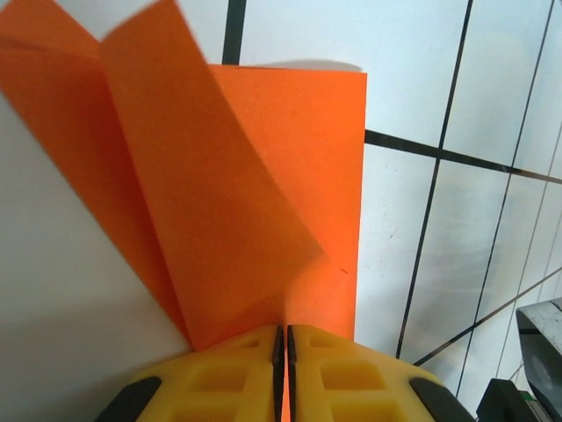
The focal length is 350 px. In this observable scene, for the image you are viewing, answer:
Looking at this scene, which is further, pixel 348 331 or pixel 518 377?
pixel 518 377

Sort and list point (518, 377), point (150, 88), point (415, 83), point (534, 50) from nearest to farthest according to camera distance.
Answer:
point (150, 88) → point (415, 83) → point (534, 50) → point (518, 377)

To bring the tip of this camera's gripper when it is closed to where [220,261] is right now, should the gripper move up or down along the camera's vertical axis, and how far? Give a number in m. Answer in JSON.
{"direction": "up", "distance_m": 0.024}

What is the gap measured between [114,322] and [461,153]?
0.148 meters

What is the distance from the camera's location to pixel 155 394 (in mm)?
60

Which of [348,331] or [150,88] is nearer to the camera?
[150,88]

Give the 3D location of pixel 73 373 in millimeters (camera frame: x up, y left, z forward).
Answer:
(-28, 36, 61)

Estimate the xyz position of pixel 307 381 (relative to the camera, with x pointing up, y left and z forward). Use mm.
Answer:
(-31, -5, 63)

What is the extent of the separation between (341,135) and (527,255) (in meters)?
0.270

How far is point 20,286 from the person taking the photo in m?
0.053

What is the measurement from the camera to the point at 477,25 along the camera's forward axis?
0.135 metres

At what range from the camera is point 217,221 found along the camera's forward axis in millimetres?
71

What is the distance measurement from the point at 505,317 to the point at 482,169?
0.557ft

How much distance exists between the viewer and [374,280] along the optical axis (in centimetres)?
12.4

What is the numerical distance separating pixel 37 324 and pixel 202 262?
29 mm

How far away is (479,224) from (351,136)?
0.432ft

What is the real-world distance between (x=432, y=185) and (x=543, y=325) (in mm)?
60

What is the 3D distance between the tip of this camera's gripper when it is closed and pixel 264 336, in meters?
0.014

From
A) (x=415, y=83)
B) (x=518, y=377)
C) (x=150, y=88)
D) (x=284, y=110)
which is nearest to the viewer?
(x=150, y=88)

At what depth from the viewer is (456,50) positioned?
0.421 ft

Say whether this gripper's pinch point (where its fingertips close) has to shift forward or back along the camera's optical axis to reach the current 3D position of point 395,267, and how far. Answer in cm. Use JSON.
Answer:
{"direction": "forward", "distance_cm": 3.9}

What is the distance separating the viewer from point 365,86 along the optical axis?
96 millimetres

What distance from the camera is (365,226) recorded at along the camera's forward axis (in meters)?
0.113

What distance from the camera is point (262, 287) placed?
84mm

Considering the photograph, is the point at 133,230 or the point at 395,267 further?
the point at 395,267

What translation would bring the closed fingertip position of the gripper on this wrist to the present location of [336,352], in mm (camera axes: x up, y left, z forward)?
(5, -11, -20)

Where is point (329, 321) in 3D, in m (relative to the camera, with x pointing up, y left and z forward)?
(-0.034, -0.016, 0.108)
